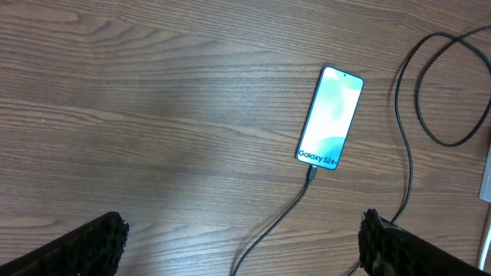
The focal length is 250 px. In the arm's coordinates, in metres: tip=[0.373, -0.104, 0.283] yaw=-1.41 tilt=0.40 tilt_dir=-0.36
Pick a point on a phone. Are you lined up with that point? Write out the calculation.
Phone: at (340, 87)
Spot straight below the gripper: (205, 139)
Offset right in the picture ≈ 0.212 m
Offset up in the picture ≈ 0.084 m
Picture right, in the arm's axes = (cos(yaw), sin(yaw)) = (cos(-1.41), sin(-1.41)) = (0.160, -0.987)
Picture up, in the arm's axes = (-sin(yaw), cos(yaw)) = (0.987, 0.160)
Move = offset right * picture right + offset up * picture up = 0.212 * (0.160, -0.987) + 0.084 * (0.987, 0.160) = (0.117, -0.196) m
Goal = tip + move = (0.373, -0.104) + (0.117, -0.196) = (0.490, -0.300) m
Length of the move = sqrt(0.117^2 + (-0.196)^2) = 0.228 m
Lined up (within 0.02 m)? 0.228 >= 0.02, so no
